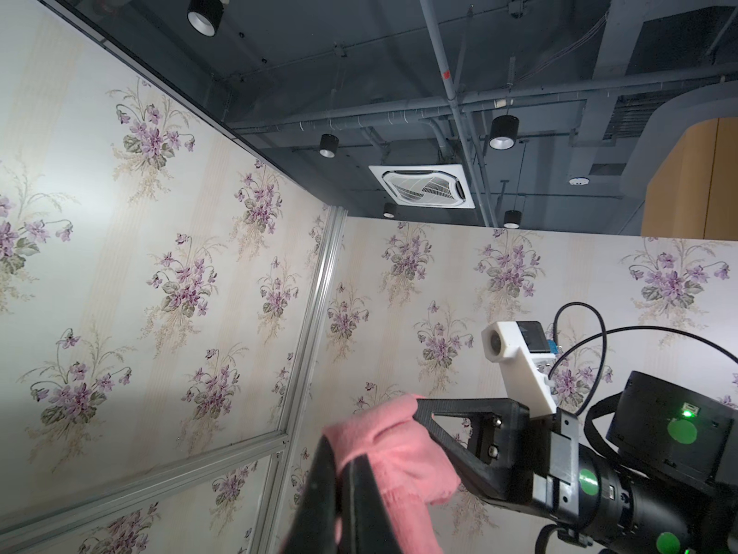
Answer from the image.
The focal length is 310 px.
Comparing the point at <660, 371> and the point at <34, 205>, the more distant object is the point at <660, 371>.
Of the two, the point at <711, 407> and the point at <600, 255>, the one nearest the camera is the point at <711, 407>.
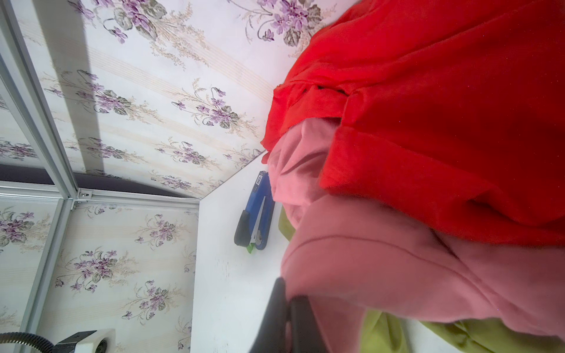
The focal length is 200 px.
Of the two, the point at <198, 300> and the point at <182, 270>, the one nearest the camera is the point at <198, 300>.
